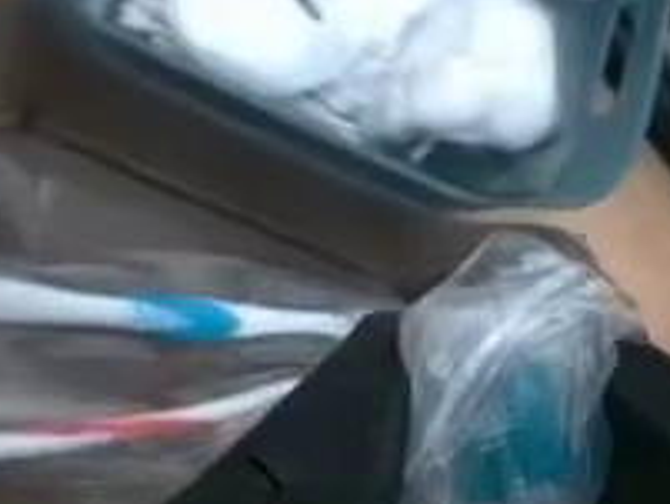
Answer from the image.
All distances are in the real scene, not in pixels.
Length of the straight line joining the spot at pixel x=448, y=148 and the spot at pixel x=208, y=191?

~82 millimetres.

Checking: how far is the spot at pixel x=595, y=475 from my camera right now?

~92 millimetres.

Camera distance of the spot at pixel x=118, y=475?

~323 millimetres.

Estimate the camera's range to the spot at pixel x=448, y=148.

~363 millimetres.

Work out how far the spot at pixel x=135, y=488 is from the camera's viewpoint.

~324 millimetres.

